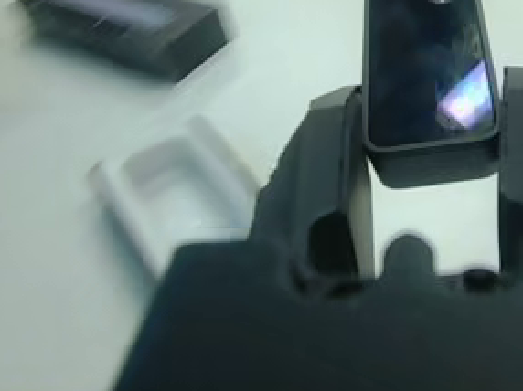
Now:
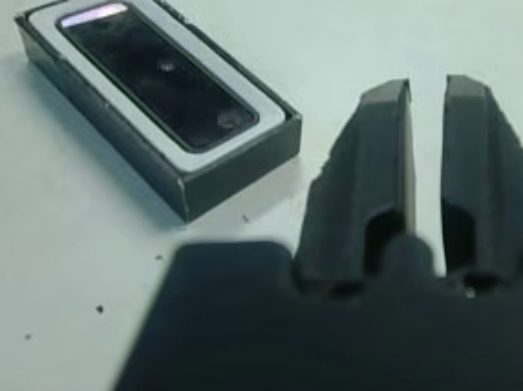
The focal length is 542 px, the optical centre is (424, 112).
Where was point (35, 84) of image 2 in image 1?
[110, 225]
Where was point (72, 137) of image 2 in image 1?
[132, 281]
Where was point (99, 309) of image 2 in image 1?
out of view
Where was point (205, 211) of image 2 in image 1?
hidden
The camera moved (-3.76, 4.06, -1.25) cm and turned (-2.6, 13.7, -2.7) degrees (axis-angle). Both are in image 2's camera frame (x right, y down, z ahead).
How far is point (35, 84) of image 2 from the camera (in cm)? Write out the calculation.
Match in image 1: (110, 225)
Lens distortion: small
With the camera's turn undone = (110, 225) rotated by (2.6, -13.7, 2.7) degrees = (-97, 198)
Parallax in x = -97 - 35 = -132 px
Pixels from centre = -97 - 424 = -521 px
Depth = (focal length · move right - pixels from centre · move ahead) / parallax = (542 · (-3.76) - (-521) · (-1.25)) / (-132) = (-2037.92 - 651.25) / (-132) = -2689.17 / (-132) = 20.4 cm
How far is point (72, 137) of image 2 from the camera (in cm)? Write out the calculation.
Match in image 1: (132, 281)
Lens distortion: small
With the camera's turn undone = (132, 281) rotated by (2.6, -13.7, 2.7) degrees = (-67, 263)
Parallax in x = -67 - 72 = -139 px
Pixels from centre = -67 - 424 = -491 px
Depth = (focal length · move right - pixels from centre · move ahead) / parallax = (542 · (-3.76) - (-491) · (-1.25)) / (-139) = (-2037.92 - 613.75) / (-139) = -2651.67 / (-139) = 19.1 cm
